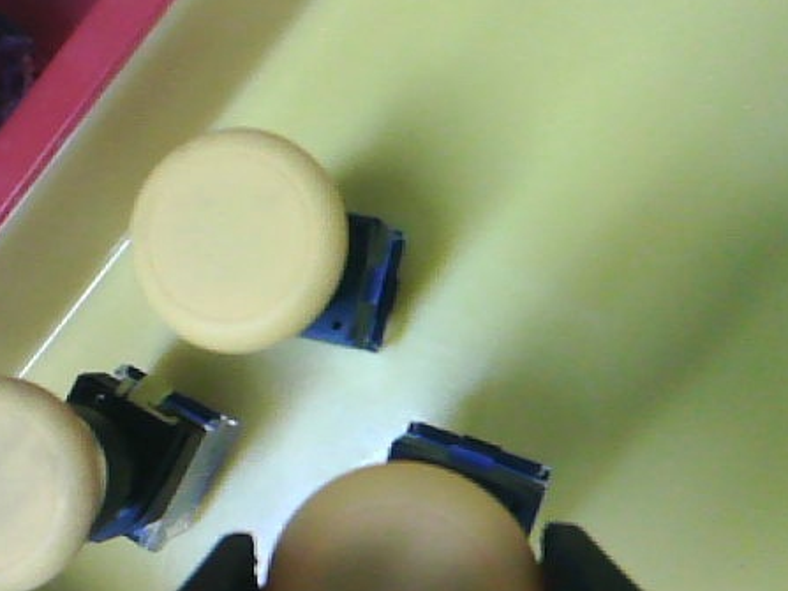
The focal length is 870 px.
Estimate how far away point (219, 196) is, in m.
0.152
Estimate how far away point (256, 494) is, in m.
0.229
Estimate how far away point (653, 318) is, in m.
0.215
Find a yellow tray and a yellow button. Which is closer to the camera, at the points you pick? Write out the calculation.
Yellow tray: pixel (670, 179), depth ≈ 21.6 cm
Yellow button: pixel (238, 221), depth ≈ 15.2 cm
Comparison: 15.2 < 21.6
Closer to the camera: yellow button
